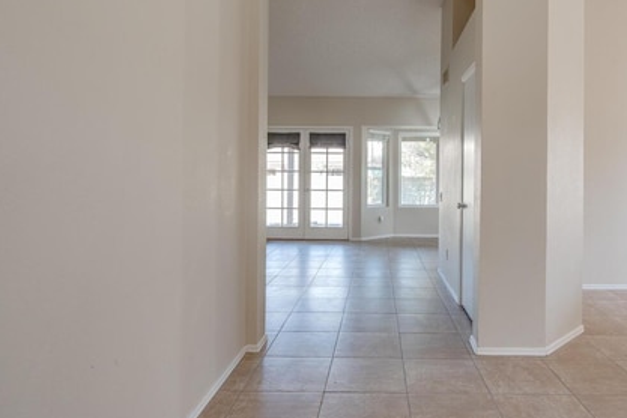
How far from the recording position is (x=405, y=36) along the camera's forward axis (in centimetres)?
555

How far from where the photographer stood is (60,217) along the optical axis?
126cm

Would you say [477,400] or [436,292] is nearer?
[477,400]

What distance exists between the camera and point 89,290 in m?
1.39

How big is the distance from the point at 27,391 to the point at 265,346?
6.06ft

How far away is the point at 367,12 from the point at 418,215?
14.3ft

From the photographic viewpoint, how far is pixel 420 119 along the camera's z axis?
7.64 metres

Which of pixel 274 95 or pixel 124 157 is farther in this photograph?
pixel 274 95

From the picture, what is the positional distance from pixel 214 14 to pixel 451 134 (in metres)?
2.71

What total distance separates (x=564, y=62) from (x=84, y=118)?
8.94ft

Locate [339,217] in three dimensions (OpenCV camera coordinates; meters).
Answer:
(0.56, 0.14, 8.05)

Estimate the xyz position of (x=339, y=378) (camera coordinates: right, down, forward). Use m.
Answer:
(0.17, 0.96, 2.45)

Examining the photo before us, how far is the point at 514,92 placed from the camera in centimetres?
242

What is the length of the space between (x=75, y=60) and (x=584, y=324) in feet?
11.8

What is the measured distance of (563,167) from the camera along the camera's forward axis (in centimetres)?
255

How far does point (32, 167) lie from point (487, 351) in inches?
101

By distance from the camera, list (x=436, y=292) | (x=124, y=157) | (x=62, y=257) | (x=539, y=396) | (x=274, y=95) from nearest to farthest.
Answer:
(x=62, y=257) < (x=124, y=157) < (x=539, y=396) < (x=436, y=292) < (x=274, y=95)

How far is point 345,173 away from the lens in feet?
26.1

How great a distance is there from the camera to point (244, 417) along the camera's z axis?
2135 millimetres

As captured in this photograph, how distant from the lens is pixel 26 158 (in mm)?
1149

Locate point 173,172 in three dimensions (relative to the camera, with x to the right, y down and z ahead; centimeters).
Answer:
(-57, -17, 184)

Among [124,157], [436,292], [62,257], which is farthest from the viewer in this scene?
[436,292]

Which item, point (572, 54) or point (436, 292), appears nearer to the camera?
point (572, 54)
